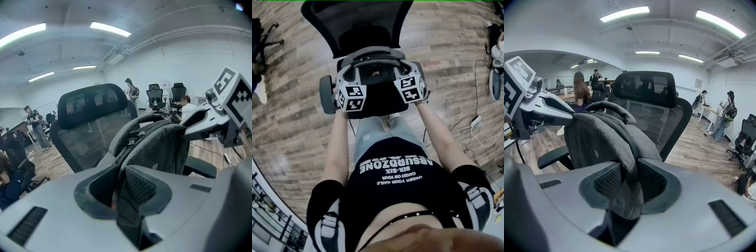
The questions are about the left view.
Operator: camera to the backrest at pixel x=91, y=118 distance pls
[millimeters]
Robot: About 345 mm from the camera.
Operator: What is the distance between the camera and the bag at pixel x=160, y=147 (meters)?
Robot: Maybe 0.132 m.
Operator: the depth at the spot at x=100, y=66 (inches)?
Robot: The depth is 142.5 in.
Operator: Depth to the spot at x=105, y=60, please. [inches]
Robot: About 120.2 in from the camera.
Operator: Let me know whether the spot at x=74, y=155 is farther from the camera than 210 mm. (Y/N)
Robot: Y
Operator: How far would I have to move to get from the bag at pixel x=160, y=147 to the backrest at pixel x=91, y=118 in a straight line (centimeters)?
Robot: It's about 32.6 cm.
